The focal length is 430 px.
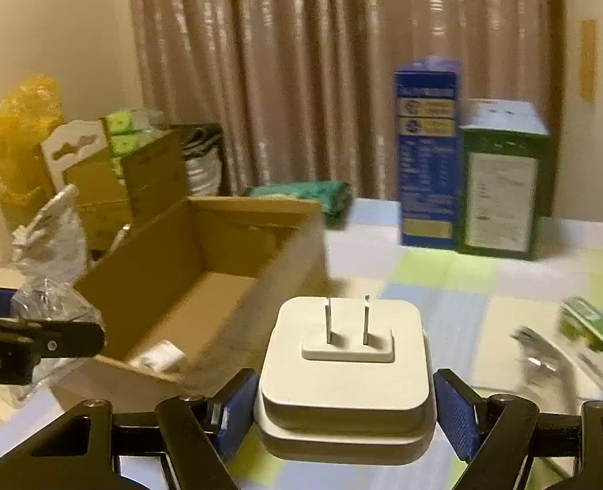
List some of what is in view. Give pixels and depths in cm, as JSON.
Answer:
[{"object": "white plug adapter", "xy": [344, 377], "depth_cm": 11.8}]

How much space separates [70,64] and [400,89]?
5.711ft

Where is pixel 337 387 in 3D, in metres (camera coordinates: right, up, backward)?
(0.010, -0.039, -0.115)

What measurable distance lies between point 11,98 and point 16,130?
177 millimetres

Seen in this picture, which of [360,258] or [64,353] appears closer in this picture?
[64,353]

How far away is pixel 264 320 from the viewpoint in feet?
1.36

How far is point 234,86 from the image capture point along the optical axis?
1.73 m

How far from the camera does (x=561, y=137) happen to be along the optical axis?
4.311 feet

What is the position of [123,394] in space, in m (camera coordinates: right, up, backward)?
(-0.152, -0.122, -0.328)

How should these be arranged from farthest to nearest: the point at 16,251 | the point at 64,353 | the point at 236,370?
1. the point at 16,251
2. the point at 236,370
3. the point at 64,353

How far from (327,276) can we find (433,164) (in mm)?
225

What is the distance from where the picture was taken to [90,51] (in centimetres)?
176.0

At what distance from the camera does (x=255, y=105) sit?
176.5cm

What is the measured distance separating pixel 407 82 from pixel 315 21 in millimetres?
1146

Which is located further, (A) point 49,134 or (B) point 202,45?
(B) point 202,45

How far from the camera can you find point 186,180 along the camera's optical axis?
1626 millimetres

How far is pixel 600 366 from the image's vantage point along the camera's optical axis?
36.5 centimetres

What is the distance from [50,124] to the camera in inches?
55.39
